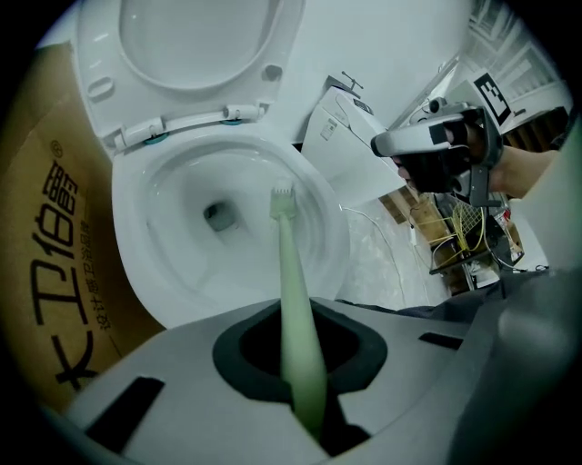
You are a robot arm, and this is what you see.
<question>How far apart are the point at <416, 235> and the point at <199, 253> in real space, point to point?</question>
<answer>around 179.2cm</answer>
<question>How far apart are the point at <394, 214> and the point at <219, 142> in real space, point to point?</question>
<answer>around 138.9cm</answer>
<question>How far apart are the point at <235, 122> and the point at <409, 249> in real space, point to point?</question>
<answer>around 146.8cm</answer>
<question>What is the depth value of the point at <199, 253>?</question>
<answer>around 24.3cm</answer>
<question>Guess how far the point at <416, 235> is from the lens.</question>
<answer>around 116.5cm</answer>
